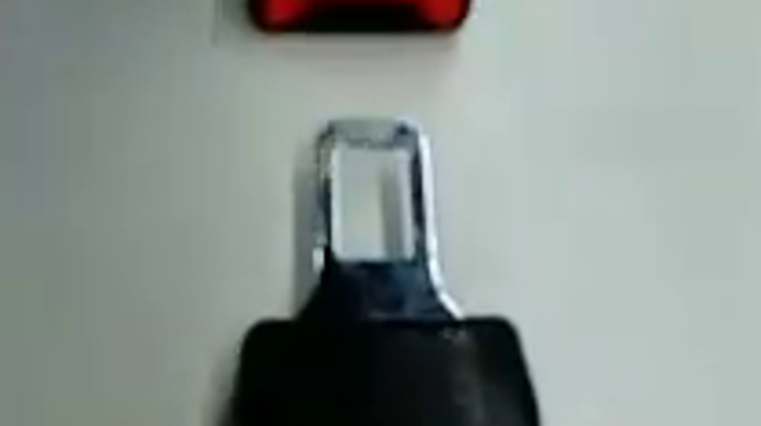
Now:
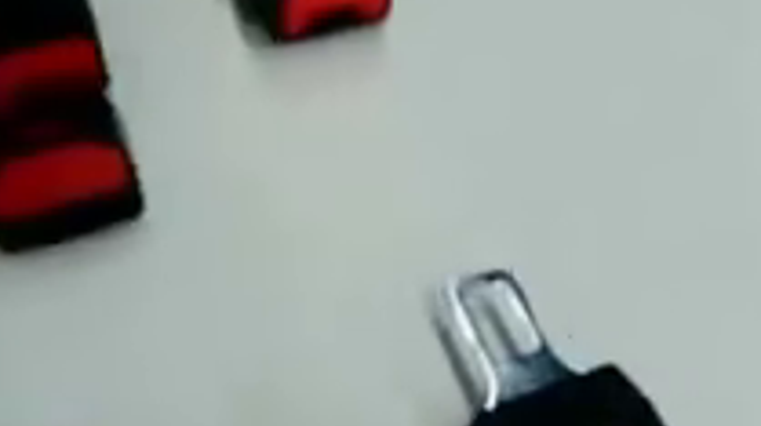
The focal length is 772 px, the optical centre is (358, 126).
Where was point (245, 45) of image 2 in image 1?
[218, 26]
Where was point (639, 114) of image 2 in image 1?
out of view
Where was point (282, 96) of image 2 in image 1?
[226, 134]
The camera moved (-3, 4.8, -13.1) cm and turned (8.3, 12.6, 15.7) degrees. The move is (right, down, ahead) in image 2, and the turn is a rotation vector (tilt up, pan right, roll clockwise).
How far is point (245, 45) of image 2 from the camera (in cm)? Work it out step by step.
Match in image 1: (218, 26)
Lens distortion: small
Without the rotation = (218, 26) rotated by (-8.3, -12.6, -15.7) degrees = (27, 203)
Shift in x = 27 - 245 = -218 px
Pixels from centre = 27 - 358 = -331 px
Depth = (focal length · move right - pixels from centre · move ahead) / shift = (772 · (-3) - (-331) · (-13.1)) / (-218) = (-2316 - 4336.1) / (-218) = -6652.1 / (-218) = 30.5 cm
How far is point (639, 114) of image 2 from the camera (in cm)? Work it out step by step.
Match in image 1: out of view, so can't triangulate
Depth ≈ 29.3 cm
